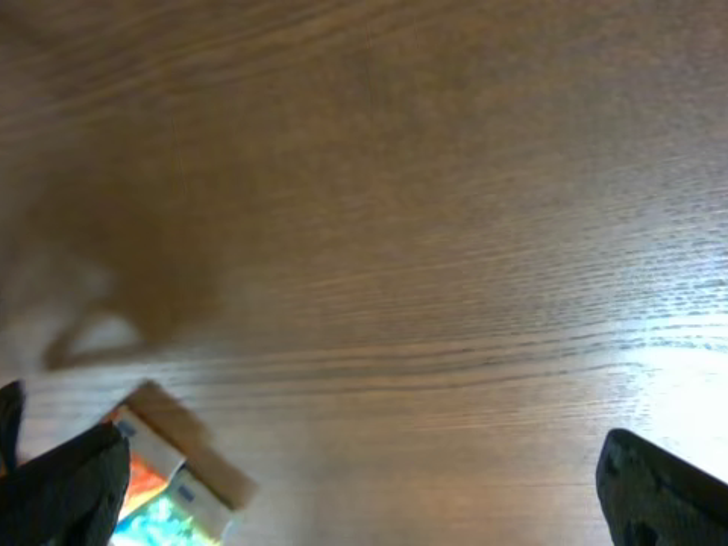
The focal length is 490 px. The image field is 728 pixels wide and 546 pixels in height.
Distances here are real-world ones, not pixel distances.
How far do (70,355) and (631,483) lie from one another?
0.307 meters

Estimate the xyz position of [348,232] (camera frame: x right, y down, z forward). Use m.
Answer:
(-0.007, -0.019, 0.229)

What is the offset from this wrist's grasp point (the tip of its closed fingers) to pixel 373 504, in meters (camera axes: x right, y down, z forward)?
(0.007, 0.107, 0.205)

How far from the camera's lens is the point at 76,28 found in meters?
0.211

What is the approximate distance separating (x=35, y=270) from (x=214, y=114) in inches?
5.78

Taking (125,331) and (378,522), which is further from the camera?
(378,522)

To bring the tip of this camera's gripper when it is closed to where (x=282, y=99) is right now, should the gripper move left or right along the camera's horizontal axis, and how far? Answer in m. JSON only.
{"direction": "left", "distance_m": 0.034}

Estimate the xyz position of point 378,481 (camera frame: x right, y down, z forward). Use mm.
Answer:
(9, 124, 291)

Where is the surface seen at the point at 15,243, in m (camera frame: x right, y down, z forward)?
(-0.190, -0.016, 0.266)

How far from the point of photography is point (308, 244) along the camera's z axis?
235 mm

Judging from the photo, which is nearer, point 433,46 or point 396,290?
point 433,46

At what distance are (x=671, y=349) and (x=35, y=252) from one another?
1.071 ft

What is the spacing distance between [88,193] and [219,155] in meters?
0.076

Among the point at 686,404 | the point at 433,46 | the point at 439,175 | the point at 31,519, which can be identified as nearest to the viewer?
the point at 31,519

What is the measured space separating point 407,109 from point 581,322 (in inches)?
4.89

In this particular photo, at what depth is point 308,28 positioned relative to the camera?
0.640 ft

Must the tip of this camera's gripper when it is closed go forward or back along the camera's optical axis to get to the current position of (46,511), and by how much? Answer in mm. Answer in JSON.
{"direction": "back", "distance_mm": 24}

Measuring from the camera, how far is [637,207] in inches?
7.91

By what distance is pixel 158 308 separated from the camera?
0.877 ft

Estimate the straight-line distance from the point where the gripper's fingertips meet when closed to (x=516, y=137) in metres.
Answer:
0.150

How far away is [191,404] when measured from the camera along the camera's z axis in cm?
29.2

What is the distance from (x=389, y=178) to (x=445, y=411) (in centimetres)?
12.8

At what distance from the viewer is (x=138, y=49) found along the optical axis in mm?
210

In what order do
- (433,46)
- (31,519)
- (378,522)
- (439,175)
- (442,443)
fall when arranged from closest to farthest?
(31,519), (433,46), (439,175), (442,443), (378,522)

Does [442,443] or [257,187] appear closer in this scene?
[257,187]

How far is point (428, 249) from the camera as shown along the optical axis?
22.5 centimetres

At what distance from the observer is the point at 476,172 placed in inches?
8.14
